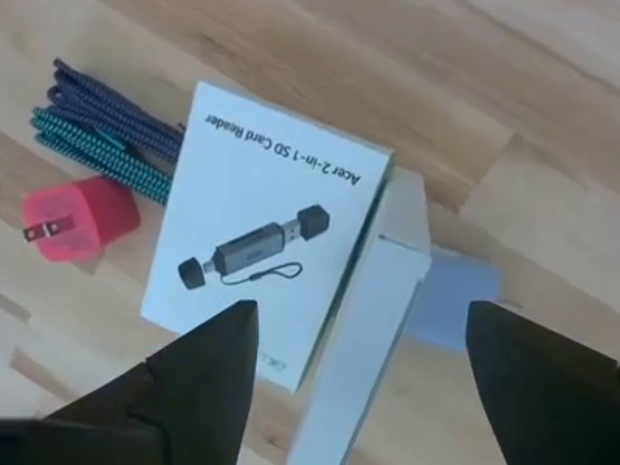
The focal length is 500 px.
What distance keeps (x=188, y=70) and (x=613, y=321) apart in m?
0.230

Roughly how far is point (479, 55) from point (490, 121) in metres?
0.028

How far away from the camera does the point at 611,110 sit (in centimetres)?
20.7

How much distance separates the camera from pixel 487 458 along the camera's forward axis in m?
0.260

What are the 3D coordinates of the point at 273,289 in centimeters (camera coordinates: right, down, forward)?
(-1.5, 2.4, 21.5)

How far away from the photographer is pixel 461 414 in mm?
256

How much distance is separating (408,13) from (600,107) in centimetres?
9.0

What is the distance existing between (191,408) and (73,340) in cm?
26.0

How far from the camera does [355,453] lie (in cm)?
27.5

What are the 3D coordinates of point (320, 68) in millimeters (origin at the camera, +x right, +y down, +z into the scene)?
(5, -74, 226)

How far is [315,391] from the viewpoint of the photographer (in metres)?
0.136

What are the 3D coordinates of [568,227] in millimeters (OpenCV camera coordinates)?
(115, -2, 222)

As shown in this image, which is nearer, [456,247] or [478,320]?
[478,320]

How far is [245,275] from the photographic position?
0.713ft

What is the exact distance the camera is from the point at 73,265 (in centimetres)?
28.0

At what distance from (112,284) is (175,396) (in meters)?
0.232

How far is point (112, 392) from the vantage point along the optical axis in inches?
2.60

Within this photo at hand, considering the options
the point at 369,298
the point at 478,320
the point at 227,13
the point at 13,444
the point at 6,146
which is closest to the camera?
the point at 13,444

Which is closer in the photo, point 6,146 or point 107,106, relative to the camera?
point 107,106

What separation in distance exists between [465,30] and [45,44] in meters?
0.201

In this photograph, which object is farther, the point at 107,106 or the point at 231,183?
the point at 107,106

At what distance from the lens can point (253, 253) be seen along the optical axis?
0.697 feet

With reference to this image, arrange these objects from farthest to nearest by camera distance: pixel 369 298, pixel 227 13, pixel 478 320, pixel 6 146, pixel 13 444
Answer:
pixel 6 146 → pixel 227 13 → pixel 369 298 → pixel 478 320 → pixel 13 444
